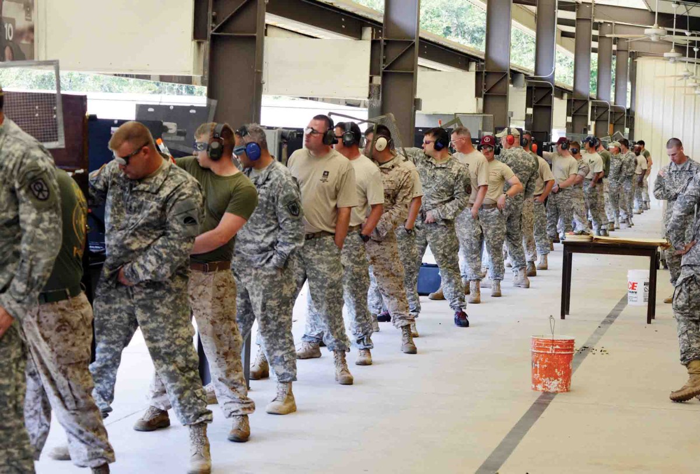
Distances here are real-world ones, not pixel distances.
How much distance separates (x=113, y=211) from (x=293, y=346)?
70.0 inches

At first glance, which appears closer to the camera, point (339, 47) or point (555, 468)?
point (555, 468)

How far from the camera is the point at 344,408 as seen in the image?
654 centimetres

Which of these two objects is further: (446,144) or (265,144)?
(446,144)

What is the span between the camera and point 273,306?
6000mm

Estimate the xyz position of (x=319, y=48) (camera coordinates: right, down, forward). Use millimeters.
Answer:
(-417, -2573, 13500)

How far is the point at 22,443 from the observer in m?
3.36

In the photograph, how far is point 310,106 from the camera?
76.7 feet

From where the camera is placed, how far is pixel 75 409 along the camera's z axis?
4.27m

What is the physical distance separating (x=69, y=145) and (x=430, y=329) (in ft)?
17.3

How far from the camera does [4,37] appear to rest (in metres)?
9.76

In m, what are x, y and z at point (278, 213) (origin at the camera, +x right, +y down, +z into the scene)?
(-0.43, -0.14, 5.93)

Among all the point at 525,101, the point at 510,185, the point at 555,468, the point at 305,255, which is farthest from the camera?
the point at 525,101

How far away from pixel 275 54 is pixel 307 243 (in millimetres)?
7133

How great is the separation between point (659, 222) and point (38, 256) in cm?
2397

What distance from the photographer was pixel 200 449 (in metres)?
4.95

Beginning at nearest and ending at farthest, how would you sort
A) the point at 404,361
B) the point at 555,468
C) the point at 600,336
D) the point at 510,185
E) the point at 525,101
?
the point at 555,468 < the point at 404,361 < the point at 600,336 < the point at 510,185 < the point at 525,101

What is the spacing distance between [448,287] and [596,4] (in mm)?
25973

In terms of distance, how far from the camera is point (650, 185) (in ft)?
146

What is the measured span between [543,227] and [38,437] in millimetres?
12060

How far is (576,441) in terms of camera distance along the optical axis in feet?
19.3

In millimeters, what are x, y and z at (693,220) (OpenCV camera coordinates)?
(2422, -115, 6984)

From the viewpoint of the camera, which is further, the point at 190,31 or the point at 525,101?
the point at 525,101
